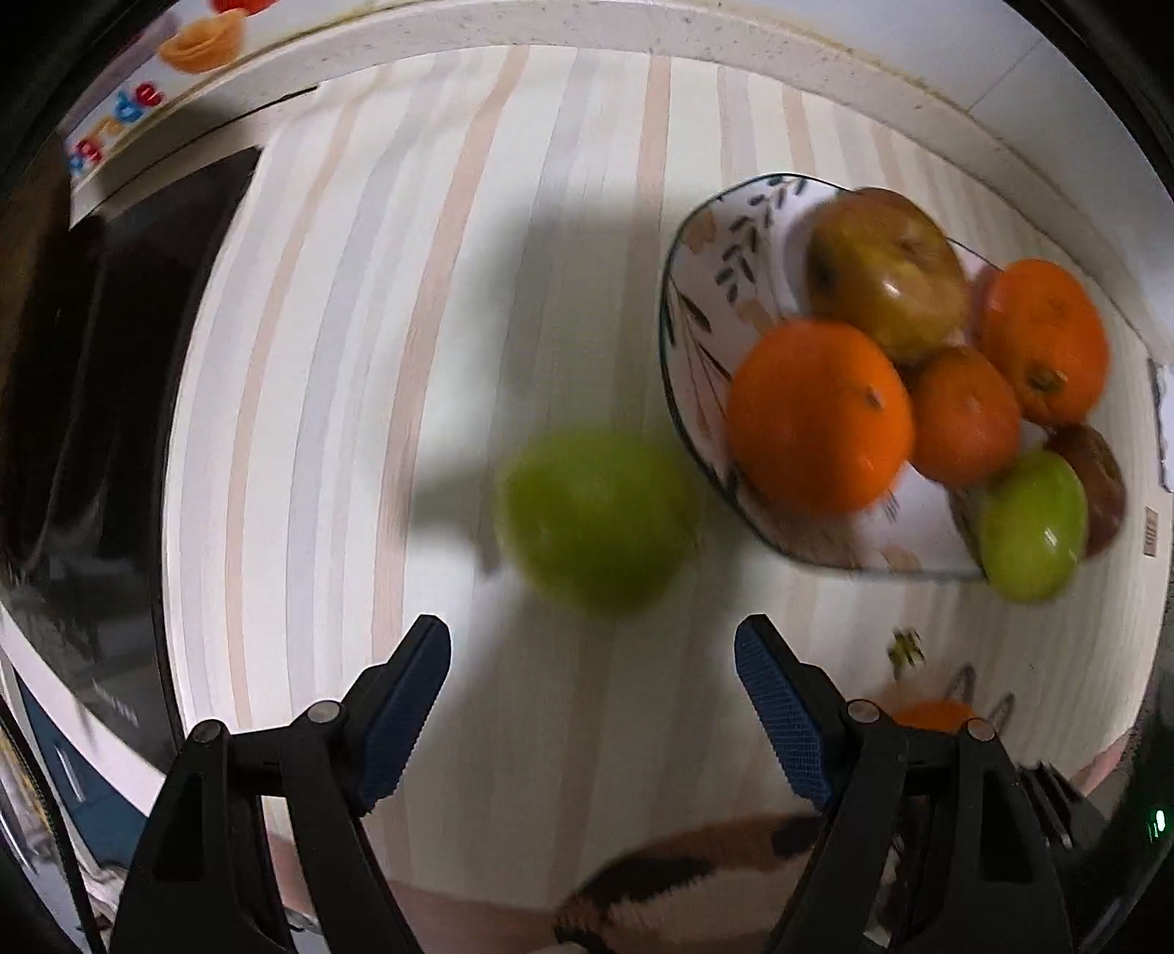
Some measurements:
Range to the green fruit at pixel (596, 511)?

roughly 11.1cm

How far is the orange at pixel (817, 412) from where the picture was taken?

roughly 10.7cm

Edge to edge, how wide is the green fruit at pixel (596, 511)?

roughly 5.3cm

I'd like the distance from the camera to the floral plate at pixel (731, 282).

roughly 15.0cm

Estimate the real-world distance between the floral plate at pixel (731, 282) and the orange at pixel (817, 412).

roughly 7.3cm

